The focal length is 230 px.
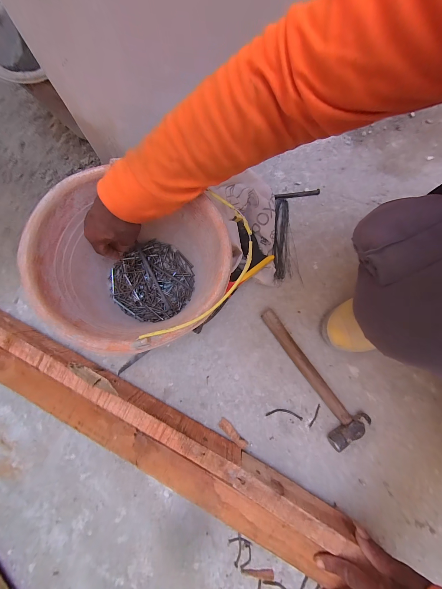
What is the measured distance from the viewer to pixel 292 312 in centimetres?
50.7

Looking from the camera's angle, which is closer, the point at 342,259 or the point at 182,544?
the point at 182,544

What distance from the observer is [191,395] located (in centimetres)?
45.5

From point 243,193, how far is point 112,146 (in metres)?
0.244

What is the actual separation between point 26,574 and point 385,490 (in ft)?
2.091

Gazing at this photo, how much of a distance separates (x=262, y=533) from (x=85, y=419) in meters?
0.345

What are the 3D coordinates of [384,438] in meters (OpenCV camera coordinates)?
(0.317, 0.279, 0.439)

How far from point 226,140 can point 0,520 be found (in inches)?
27.65

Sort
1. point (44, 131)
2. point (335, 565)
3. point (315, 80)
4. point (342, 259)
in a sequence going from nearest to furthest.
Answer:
point (315, 80), point (335, 565), point (342, 259), point (44, 131)

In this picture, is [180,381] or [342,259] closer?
[180,381]

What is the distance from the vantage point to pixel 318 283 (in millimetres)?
525

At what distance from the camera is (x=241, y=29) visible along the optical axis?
31.8 centimetres

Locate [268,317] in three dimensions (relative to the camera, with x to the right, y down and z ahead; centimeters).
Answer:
(10.0, 4.8, 47.7)

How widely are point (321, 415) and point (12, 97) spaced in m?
1.134

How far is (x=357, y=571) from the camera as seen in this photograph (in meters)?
0.321

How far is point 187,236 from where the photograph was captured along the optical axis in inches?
17.67

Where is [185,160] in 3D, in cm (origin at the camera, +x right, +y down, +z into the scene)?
(-4.1, -15.4, 26.0)

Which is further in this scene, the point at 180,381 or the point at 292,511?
the point at 180,381

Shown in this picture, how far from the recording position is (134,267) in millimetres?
488

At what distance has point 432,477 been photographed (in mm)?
428

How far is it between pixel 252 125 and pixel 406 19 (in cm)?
12.3

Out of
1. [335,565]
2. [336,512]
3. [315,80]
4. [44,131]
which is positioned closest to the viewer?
[315,80]

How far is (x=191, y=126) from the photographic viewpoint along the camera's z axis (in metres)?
0.239
